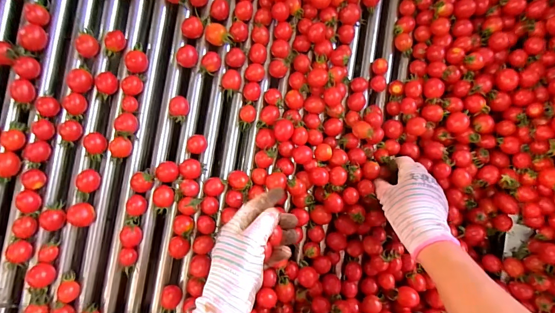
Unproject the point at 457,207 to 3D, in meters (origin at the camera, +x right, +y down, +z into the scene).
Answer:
(0.277, 0.079, 0.508)

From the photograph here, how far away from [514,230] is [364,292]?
25.3 centimetres

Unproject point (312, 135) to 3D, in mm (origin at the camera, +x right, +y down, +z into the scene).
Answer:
(52, -31, 485)

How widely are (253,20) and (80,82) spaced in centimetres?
25.2

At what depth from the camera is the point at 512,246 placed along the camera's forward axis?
1.651 feet

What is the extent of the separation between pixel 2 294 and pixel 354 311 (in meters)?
0.466

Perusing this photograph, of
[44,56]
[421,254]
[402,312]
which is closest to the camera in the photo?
[421,254]

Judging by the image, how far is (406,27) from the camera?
1.701ft

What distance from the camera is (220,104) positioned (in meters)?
0.483

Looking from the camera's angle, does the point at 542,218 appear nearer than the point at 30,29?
No

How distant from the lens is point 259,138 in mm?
472

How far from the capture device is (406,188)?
0.425m

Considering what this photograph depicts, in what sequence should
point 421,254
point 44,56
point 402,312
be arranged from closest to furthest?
point 421,254
point 44,56
point 402,312

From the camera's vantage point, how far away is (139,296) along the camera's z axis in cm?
45.5

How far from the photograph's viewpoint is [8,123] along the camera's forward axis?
0.436 m

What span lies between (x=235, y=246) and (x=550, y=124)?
472mm

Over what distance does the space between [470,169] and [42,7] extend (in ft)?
2.096

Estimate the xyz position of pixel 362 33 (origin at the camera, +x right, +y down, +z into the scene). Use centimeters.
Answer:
(13.6, -19.7, 53.4)

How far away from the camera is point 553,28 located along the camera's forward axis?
1.598 ft

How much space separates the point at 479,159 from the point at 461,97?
99 millimetres

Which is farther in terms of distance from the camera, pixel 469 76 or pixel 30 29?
pixel 469 76

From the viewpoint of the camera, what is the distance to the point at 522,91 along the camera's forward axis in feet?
1.646
